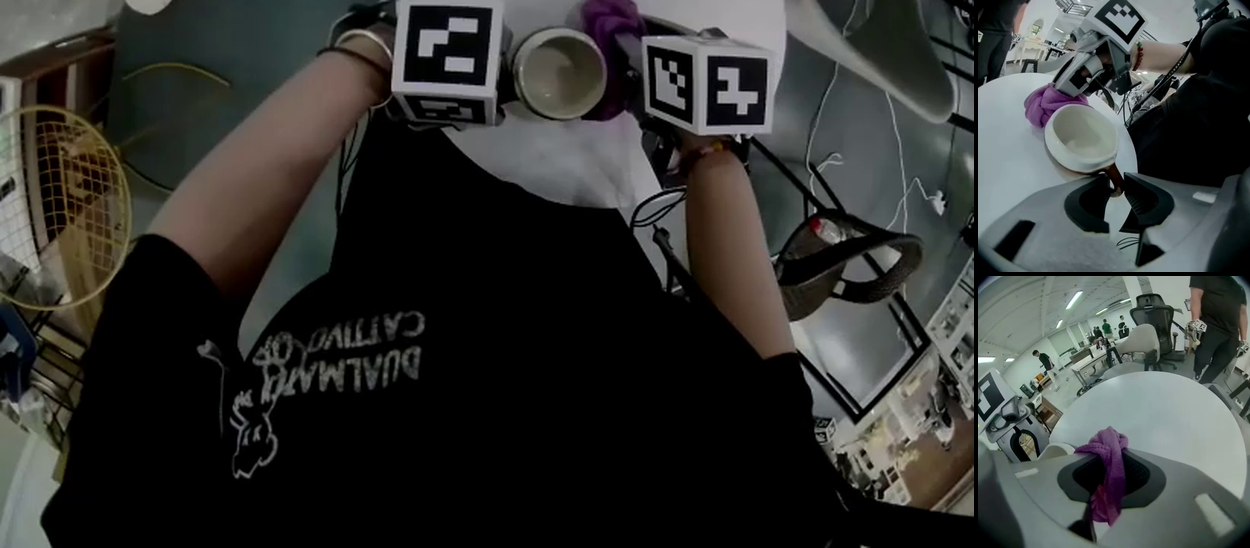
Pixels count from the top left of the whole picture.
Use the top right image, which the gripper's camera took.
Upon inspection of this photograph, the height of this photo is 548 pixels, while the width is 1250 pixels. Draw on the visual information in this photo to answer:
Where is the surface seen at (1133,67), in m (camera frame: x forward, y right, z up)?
(0.139, 0.042, 0.147)

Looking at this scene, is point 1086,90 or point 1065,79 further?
point 1086,90

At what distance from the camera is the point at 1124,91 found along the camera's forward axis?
0.149 meters

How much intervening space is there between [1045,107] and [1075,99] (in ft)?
0.156

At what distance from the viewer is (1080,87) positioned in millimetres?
92

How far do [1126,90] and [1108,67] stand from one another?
6.9 cm

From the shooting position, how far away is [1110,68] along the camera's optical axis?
9.1 cm

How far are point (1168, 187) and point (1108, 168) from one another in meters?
0.071

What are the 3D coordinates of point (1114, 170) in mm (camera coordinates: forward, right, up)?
(103, 1, -47)

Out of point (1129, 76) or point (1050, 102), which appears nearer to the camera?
point (1050, 102)

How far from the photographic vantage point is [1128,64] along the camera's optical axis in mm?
88

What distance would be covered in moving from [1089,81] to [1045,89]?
64 mm

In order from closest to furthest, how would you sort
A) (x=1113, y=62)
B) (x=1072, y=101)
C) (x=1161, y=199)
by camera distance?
(x=1161, y=199), (x=1113, y=62), (x=1072, y=101)

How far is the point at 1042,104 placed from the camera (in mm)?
84

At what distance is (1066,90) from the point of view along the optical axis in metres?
0.085

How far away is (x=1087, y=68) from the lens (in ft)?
0.254
